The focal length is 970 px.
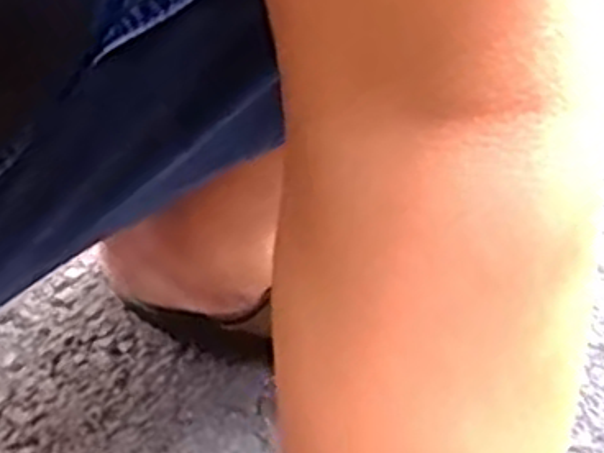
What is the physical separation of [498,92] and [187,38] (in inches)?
4.82

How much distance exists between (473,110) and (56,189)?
0.573ft

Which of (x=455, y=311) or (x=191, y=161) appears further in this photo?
(x=191, y=161)

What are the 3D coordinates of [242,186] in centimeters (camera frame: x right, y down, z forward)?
(-2.6, -1.8, 44.1)

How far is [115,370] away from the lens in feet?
1.786

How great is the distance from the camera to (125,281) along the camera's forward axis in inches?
20.68

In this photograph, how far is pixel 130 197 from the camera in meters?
0.347

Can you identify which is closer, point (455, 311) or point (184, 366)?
point (455, 311)

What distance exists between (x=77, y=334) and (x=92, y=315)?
0.013 metres

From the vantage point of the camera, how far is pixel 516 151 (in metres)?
0.195

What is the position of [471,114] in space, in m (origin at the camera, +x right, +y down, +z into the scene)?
(0.034, -0.023, 0.193)

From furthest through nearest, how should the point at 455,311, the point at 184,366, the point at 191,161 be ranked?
the point at 184,366
the point at 191,161
the point at 455,311

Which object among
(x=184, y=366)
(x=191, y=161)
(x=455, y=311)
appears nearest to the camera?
(x=455, y=311)

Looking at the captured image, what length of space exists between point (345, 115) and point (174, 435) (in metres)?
0.346

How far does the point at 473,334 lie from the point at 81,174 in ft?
0.537

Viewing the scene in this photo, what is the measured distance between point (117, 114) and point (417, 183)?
0.136 m

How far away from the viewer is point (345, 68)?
0.198 meters

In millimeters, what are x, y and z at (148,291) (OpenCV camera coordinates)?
(-78, 33, 519)

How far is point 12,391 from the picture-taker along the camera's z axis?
1.770ft

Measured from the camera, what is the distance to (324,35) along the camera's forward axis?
0.195m

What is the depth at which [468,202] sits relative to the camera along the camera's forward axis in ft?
0.649

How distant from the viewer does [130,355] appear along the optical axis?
549 mm
